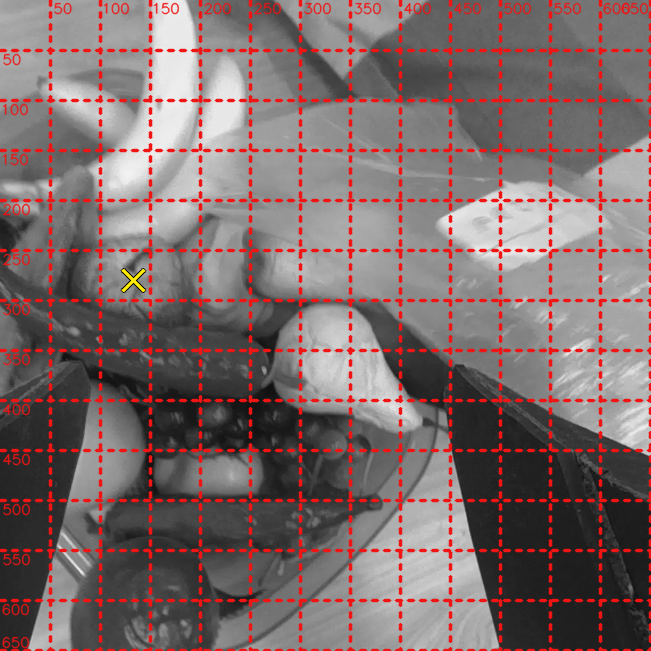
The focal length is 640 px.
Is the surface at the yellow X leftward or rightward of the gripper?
left
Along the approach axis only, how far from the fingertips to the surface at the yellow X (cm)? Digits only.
14.5
